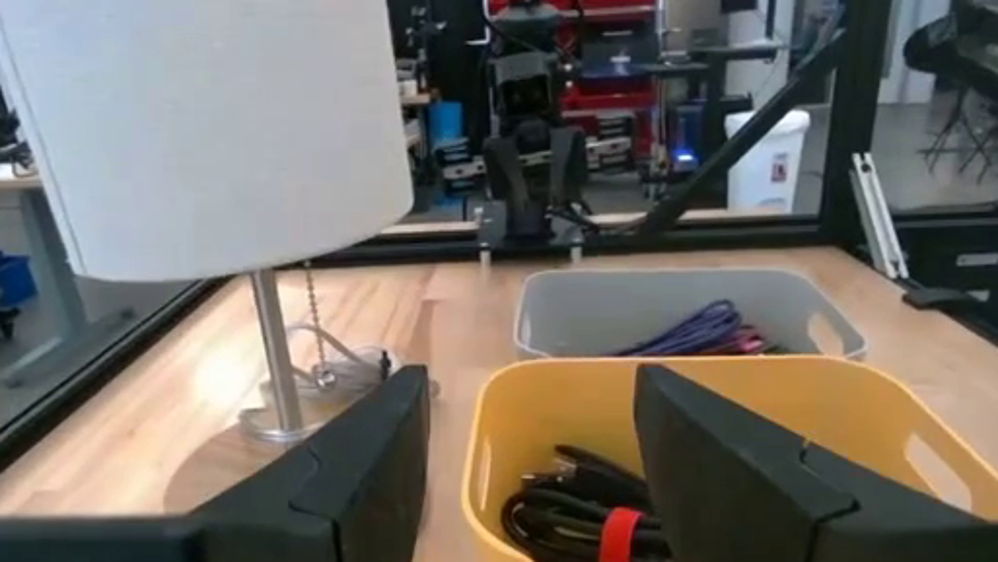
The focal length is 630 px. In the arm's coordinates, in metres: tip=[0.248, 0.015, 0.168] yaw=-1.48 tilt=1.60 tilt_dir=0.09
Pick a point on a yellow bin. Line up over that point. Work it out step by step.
Yellow bin: at (555, 401)
Going straight down, the gripper lands: below the picture
Error right in the picture ~ 0.026 m
Error up in the picture ~ 0.218 m
Picture right, in the arm's axes = (cos(yaw), sin(yaw)) = (cos(-1.48), sin(-1.48)) = (0.091, -0.996)
Picture up, in the arm's axes = (-sin(yaw), cos(yaw)) = (0.996, 0.091)
Move = error right * picture right + error up * picture up = 0.026 * (0.091, -0.996) + 0.218 * (0.996, 0.091) = (0.219, -0.006) m
New position = tip + move = (0.248, 0.015) + (0.219, -0.006) = (0.467, 0.009) m
Distance to move = sqrt(0.219**2 + (-0.006)**2) = 0.219 m
Lined up before the move (within 0.02 m)? 0.219 >= 0.02, so no
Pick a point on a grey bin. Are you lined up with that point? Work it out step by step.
Grey bin: at (588, 310)
Going straight down, the gripper lands: below the picture
Error right in the picture ~ 0.067 m
Error up in the picture ~ 0.355 m
Picture right, in the arm's axes = (cos(yaw), sin(yaw)) = (cos(-1.48), sin(-1.48)) = (0.091, -0.996)
Picture up, in the arm's axes = (-sin(yaw), cos(yaw)) = (0.996, 0.091)
Move = error right * picture right + error up * picture up = 0.067 * (0.091, -0.996) + 0.355 * (0.996, 0.091) = (0.360, -0.034) m
New position = tip + move = (0.248, 0.015) + (0.360, -0.034) = (0.608, -0.019) m
Distance to move = sqrt(0.360**2 + (-0.034)**2) = 0.362 m
Lined up (within 0.02 m)? 0.362 >= 0.02, so no
